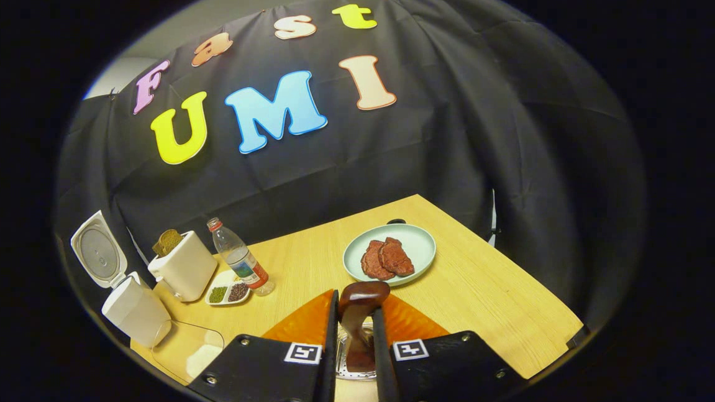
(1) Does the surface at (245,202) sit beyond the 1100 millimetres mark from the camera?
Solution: No
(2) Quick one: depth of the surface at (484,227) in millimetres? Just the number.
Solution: 788
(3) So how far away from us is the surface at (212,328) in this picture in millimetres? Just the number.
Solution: 271
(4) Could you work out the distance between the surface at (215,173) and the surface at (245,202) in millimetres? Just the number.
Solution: 193
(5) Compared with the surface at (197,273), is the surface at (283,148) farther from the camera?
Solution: Yes
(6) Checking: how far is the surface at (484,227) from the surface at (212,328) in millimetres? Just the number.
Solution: 1078
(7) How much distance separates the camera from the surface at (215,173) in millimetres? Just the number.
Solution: 649
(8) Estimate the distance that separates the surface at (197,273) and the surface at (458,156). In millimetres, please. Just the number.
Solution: 1055
